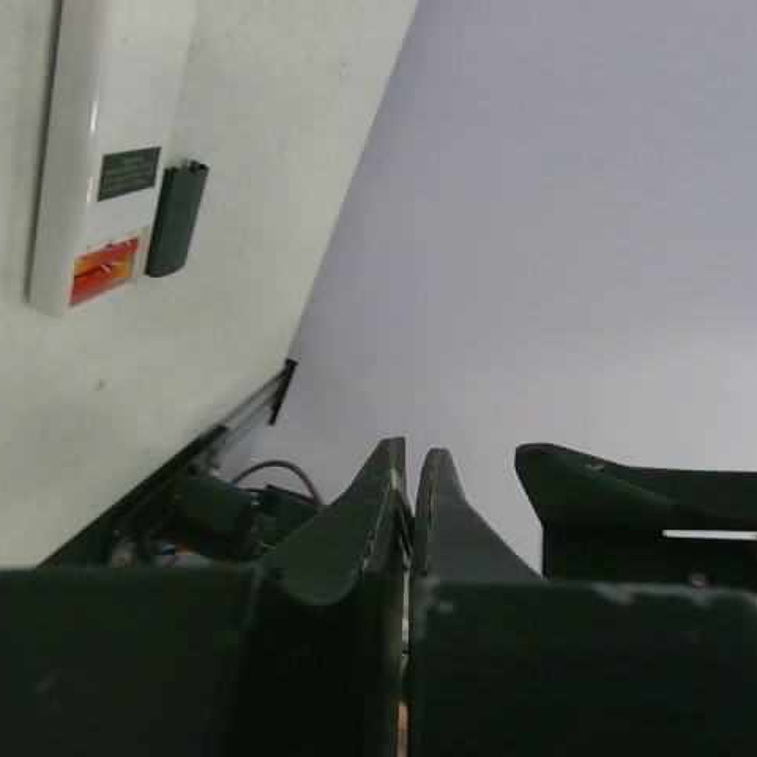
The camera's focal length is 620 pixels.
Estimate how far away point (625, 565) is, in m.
0.234
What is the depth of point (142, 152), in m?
0.231
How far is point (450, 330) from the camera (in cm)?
76.0
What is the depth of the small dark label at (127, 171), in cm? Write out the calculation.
True size ≈ 1.5 cm
Edges: (125, 152), (131, 191)
Size in the image = √((131 - 125)² + (191 - 152)²) = 39 px
Depth = focal length · true size / size in the image = 620 · 1.5 / 39 = 23.8 cm
